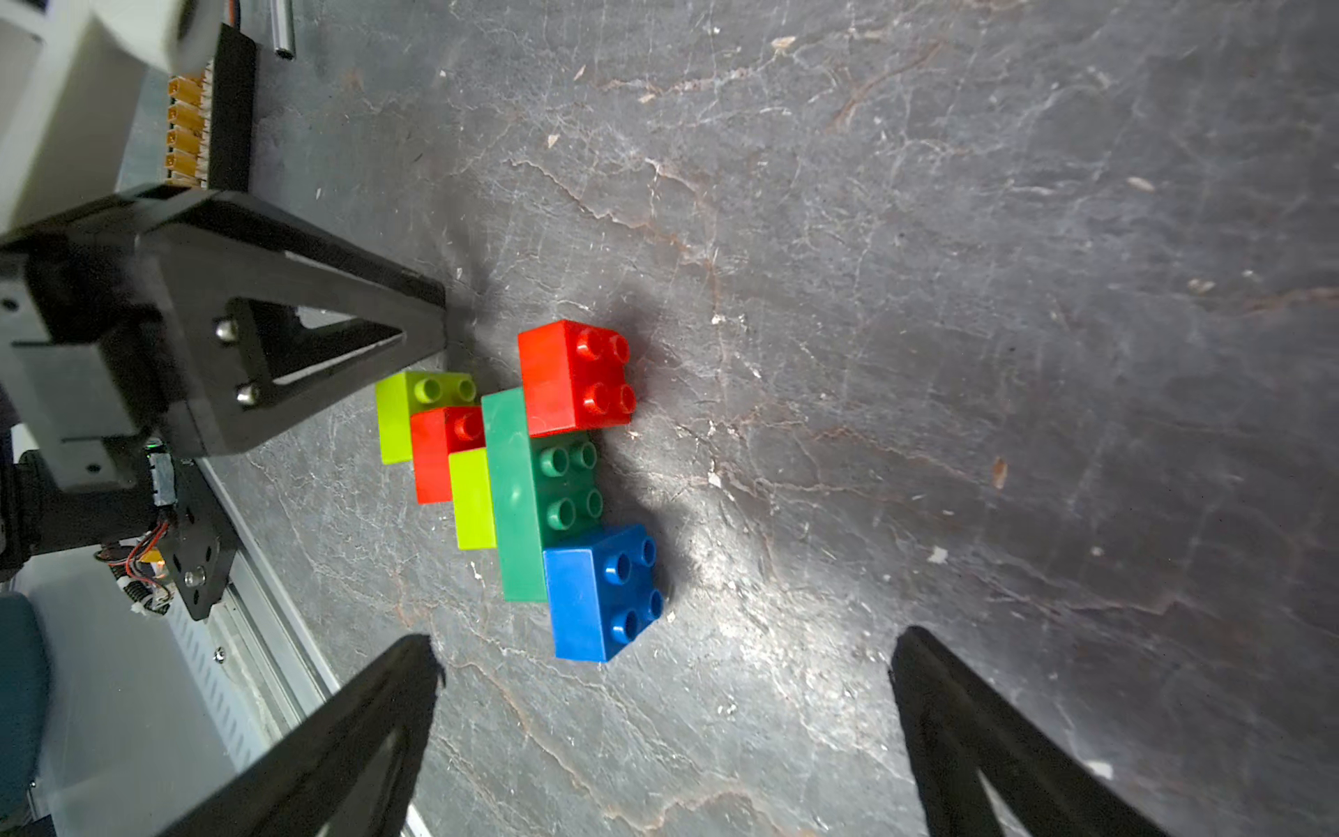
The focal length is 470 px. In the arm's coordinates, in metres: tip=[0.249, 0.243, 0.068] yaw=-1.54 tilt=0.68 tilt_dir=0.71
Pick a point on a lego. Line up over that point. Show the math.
Lego: at (607, 600)
Going straight down, the gripper lands at: (747, 589)
Offset right in the image ≈ -0.034 m
Offset up in the image ≈ 0.000 m
Image right, in the arm's axes = (cos(yaw), sin(yaw)) = (cos(-1.54), sin(-1.54)) = (0.031, -1.000)
Image up, in the arm's axes = (-sin(yaw), cos(yaw)) = (1.000, 0.031)
Move = offset right · image right + offset up · image up = -0.034 · (0.031, -1.000) + 0.000 · (1.000, 0.031) = (-0.001, 0.034) m
Target = tip + move = (0.249, 0.243) + (-0.001, 0.034) = (0.248, 0.277) m
Length of the move = √((-0.001)² + 0.034²) = 0.034 m
Lined up before the move (within 0.02 m)? 0.034 ≥ 0.02, so no
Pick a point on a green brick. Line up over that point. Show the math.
Green brick: at (541, 472)
Going straight down, the gripper lands at: (747, 589)
Offset right in the image ≈ -0.059 m
Offset up in the image ≈ 0.034 m
Image right, in the arm's axes = (cos(yaw), sin(yaw)) = (cos(-1.54), sin(-1.54)) = (0.031, -1.000)
Image up, in the arm's axes = (-sin(yaw), cos(yaw)) = (1.000, 0.031)
Move = offset right · image right + offset up · image up = -0.059 · (0.031, -1.000) + 0.034 · (1.000, 0.031) = (0.032, 0.060) m
Target = tip + move = (0.249, 0.243) + (0.032, 0.060) = (0.281, 0.303) m
Length of the move = √(0.032² + 0.060²) = 0.068 m
Lined up before the move (within 0.02 m)? 0.068 ≥ 0.02, so no
